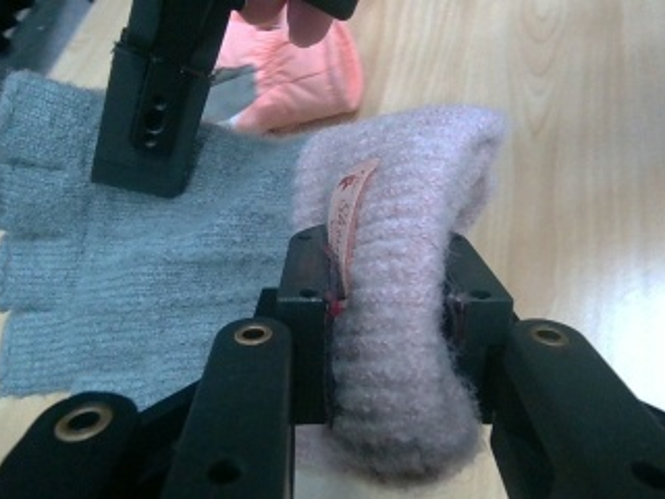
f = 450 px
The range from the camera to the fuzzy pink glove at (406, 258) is 3.4 in.
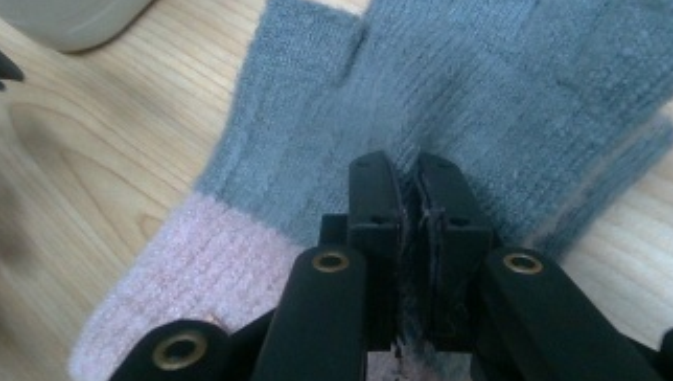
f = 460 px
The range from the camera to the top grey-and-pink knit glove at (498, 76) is 3.8 in.
